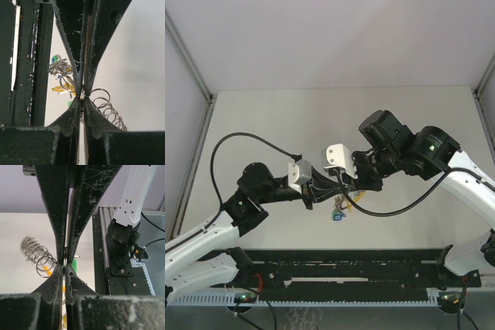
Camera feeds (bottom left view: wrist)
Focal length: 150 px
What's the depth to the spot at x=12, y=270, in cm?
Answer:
48.9 centimeters.
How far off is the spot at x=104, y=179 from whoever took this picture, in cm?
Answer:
9.4 centimeters.
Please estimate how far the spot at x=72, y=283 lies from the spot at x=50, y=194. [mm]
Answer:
58 millimeters.
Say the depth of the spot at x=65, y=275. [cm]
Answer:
11.2 centimeters.
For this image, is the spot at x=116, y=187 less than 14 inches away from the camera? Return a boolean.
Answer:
False
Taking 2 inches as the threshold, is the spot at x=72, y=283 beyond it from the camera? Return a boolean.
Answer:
True
